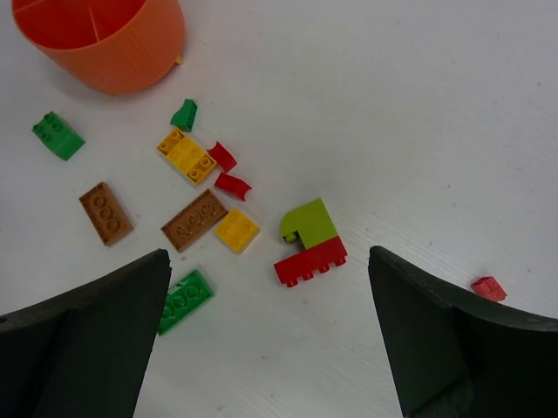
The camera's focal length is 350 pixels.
Looking at this frame, how far are the fingertips from the red brick at <311, 261>?
15.7 centimeters from the fingertips.
